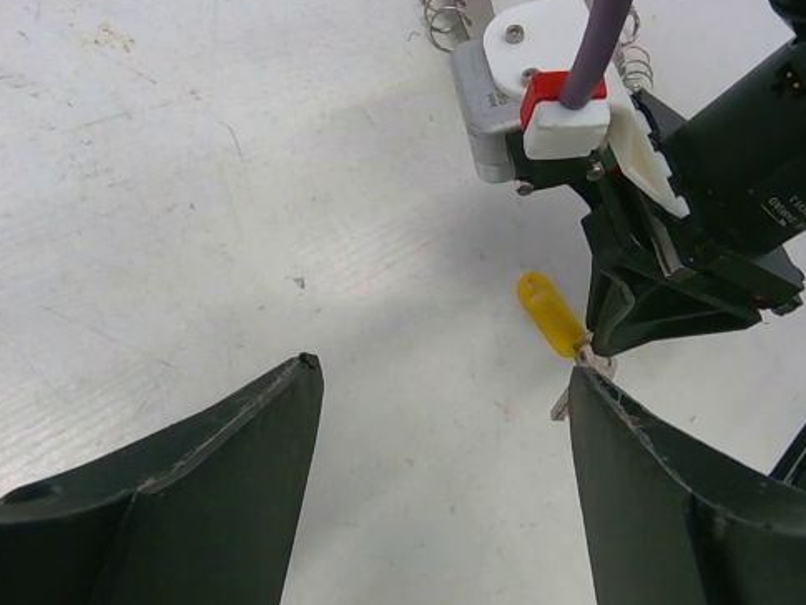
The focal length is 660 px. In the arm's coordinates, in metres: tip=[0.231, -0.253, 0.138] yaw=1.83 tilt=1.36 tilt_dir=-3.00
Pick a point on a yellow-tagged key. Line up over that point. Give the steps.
Yellow-tagged key: pixel (542, 301)
Going straight down, the gripper lands at: (292, 466)
Error right in the image ≈ 0.114 m
Error up in the image ≈ 0.094 m
Image right, in the arm's axes = (cos(yaw), sin(yaw)) = (cos(1.83), sin(1.83)) = (-0.256, 0.967)
Image up, in the arm's axes = (-sin(yaw), cos(yaw)) = (-0.967, -0.256)
Move = error right × image right + error up × image up = 0.114 × (-0.256, 0.967) + 0.094 × (-0.967, -0.256) = (-0.120, 0.086) m
Target = tip + move = (0.231, -0.253) + (-0.120, 0.086) = (0.111, -0.167) m
Distance to move = √((-0.120)² + 0.086²) = 0.148 m
Lined up before moving (within 0.02 m)? 0.148 ≥ 0.02, so no
